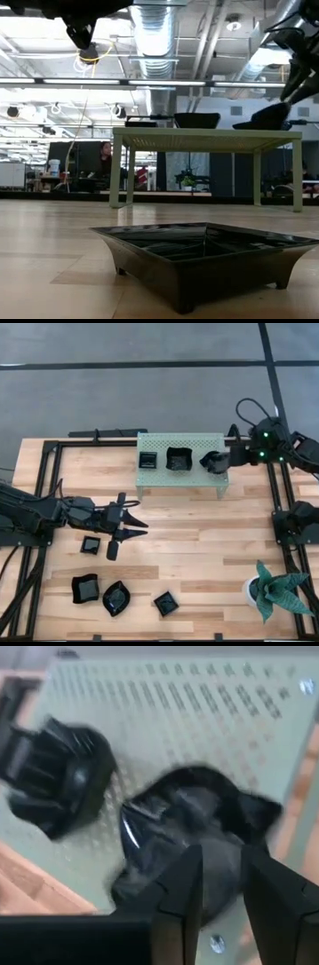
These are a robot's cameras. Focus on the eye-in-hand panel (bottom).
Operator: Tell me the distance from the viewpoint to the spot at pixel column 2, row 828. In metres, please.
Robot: 0.341 metres
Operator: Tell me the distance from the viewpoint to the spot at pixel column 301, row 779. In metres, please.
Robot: 0.287 metres
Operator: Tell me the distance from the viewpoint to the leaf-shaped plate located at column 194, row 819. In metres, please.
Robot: 0.159 metres
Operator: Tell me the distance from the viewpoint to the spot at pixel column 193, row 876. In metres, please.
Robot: 0.076 metres
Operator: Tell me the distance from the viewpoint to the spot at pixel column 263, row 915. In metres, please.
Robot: 0.077 metres
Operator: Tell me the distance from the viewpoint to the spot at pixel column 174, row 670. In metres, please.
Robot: 0.243 metres
